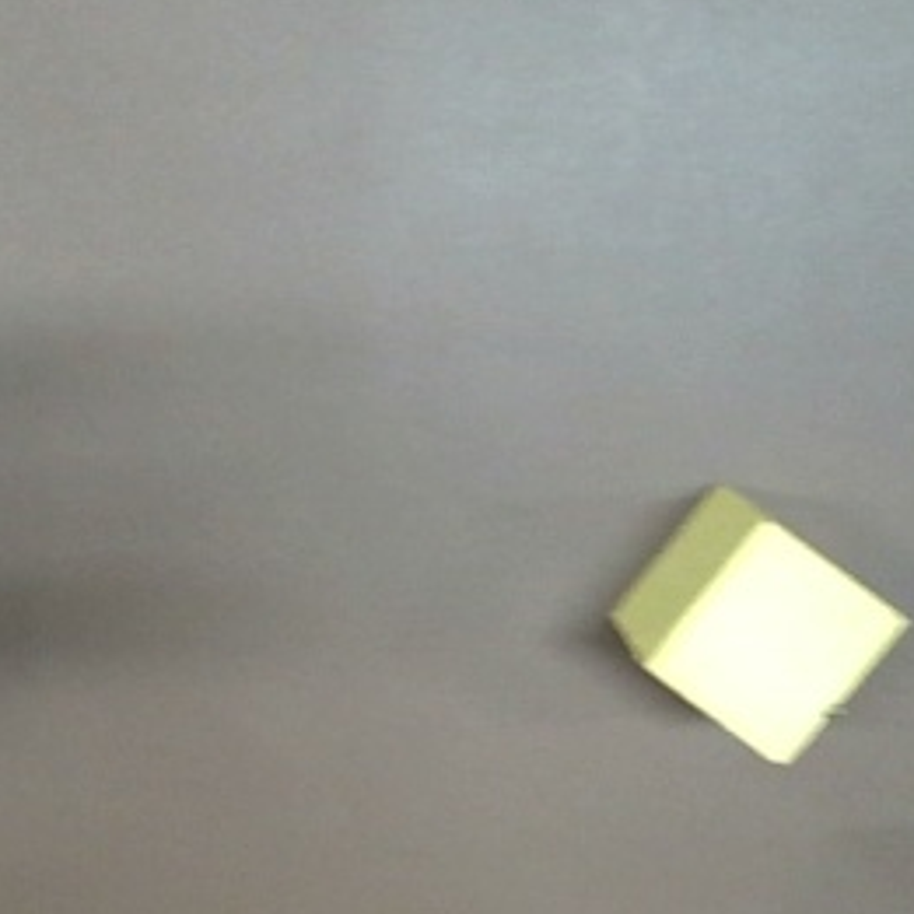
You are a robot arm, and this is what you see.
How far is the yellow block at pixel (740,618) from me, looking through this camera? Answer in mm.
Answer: about 439 mm
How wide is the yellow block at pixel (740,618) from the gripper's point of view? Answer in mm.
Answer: about 76 mm
